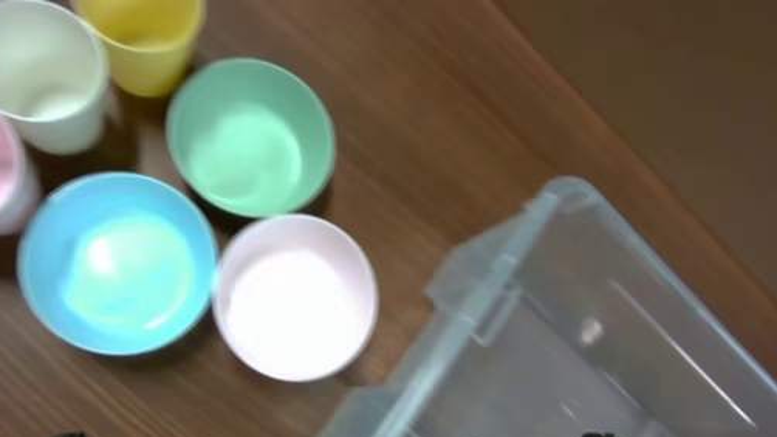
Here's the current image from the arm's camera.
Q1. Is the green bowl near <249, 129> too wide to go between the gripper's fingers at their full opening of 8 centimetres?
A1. Yep

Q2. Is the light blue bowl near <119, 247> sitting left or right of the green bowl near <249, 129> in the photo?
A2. Left

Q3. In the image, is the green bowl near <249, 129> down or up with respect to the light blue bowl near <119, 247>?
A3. Up

